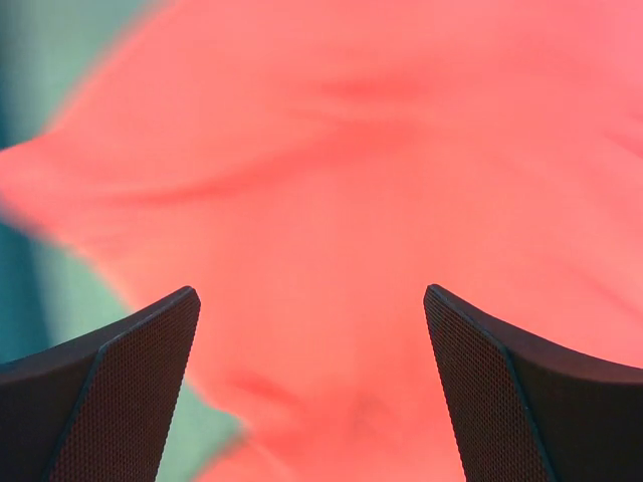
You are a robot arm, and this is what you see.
### What distance separates the spot at pixel (508, 268) from the camera? A rough figure will do.
The depth is 0.26 metres.

### Let me know the depth of the spot at pixel (552, 143). A rough figure will do.
0.26 metres or so.

### How far is the spot at pixel (62, 191) from me, looking through this camera? A rough figure will do.
0.30 metres, roughly.

